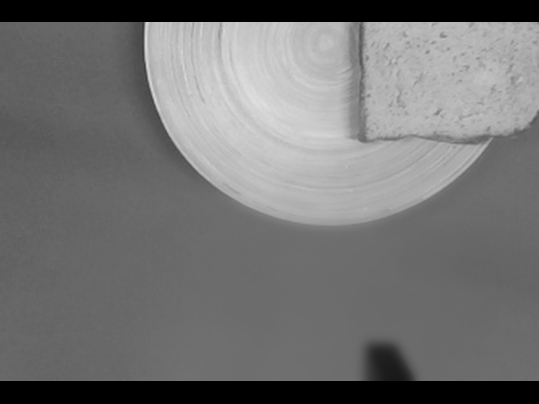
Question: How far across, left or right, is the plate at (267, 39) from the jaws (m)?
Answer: 0.046 meters to the right.

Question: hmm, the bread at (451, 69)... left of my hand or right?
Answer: Right.

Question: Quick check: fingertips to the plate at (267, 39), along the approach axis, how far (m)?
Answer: 0.369 meters.

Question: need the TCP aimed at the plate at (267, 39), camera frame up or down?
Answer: Up.

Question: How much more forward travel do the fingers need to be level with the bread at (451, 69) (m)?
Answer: 0.330 meters.

